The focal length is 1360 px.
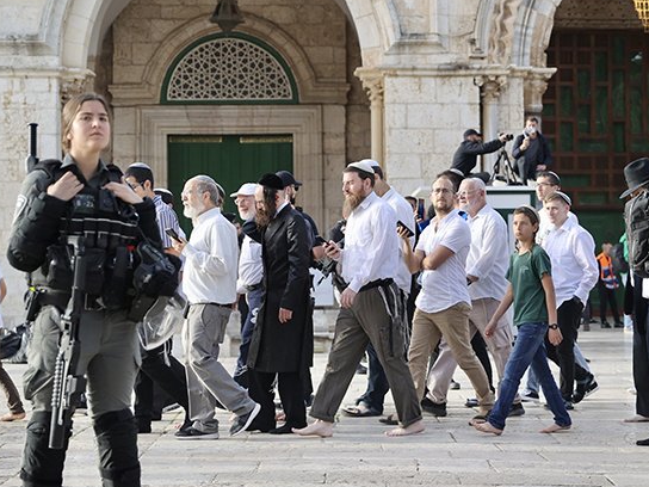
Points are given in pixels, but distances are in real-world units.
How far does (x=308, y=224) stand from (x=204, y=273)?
822 mm

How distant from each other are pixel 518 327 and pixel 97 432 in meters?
4.64

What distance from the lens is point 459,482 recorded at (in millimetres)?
6831

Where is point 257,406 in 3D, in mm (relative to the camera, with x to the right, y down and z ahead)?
(-437, 1056, 8818)

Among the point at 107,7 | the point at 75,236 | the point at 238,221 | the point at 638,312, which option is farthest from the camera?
the point at 107,7

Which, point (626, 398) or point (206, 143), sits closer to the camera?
point (626, 398)

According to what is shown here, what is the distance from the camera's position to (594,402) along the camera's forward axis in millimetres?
10755

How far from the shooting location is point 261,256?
942 centimetres

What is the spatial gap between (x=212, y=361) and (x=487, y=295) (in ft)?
8.12

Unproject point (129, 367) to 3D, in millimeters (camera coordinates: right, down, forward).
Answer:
(-728, 461, 5083)

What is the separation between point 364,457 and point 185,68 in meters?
14.7

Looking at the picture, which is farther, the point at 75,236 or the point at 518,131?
the point at 518,131

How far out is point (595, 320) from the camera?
21.8 metres

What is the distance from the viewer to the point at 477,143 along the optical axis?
46.9ft

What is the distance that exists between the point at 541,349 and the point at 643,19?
13.0 m

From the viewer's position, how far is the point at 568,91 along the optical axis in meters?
22.3

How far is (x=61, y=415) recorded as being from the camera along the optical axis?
475 cm

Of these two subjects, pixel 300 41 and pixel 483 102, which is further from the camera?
pixel 300 41

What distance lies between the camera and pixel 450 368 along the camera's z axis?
32.6 ft

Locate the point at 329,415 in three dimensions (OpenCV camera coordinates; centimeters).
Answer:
(3, 111, 874)

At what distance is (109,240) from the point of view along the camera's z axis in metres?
4.96

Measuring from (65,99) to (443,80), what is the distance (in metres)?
4.85

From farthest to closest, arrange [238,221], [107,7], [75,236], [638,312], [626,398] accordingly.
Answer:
[107,7] → [238,221] → [626,398] → [638,312] → [75,236]
